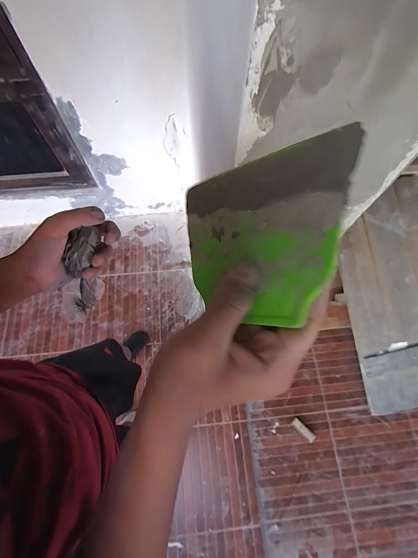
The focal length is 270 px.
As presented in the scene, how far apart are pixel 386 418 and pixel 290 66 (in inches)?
63.63

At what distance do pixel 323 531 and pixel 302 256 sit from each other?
153.4 cm

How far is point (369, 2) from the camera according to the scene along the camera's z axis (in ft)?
0.414

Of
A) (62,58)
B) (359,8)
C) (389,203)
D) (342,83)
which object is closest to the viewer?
(359,8)

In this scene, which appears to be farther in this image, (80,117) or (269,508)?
(269,508)

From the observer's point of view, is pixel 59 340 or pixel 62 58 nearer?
pixel 62 58

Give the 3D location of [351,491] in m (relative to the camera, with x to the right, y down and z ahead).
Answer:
(0.627, 0.935, 1.208)

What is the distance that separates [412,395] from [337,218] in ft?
5.245

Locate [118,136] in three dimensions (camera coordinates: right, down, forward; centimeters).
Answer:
(-37.3, -58.4, 112.6)

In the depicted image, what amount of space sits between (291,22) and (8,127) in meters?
1.542

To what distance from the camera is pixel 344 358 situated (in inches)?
55.42

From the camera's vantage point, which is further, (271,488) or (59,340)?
(59,340)

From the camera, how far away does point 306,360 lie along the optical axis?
142.0 centimetres

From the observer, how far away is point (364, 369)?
1.303 meters

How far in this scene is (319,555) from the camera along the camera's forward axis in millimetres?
1139

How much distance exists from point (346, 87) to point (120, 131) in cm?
114.6

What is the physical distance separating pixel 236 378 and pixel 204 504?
4.649 ft

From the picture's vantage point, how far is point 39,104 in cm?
97.8

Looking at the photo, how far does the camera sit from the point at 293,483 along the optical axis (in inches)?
48.34

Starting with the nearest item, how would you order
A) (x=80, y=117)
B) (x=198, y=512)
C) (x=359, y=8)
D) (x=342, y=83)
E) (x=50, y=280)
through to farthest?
(x=359, y=8), (x=342, y=83), (x=50, y=280), (x=80, y=117), (x=198, y=512)

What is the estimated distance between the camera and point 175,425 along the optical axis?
0.178 m

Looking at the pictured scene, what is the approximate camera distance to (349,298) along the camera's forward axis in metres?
1.369

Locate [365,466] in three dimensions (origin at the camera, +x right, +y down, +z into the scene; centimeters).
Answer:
(70.5, 84.7, 123.6)
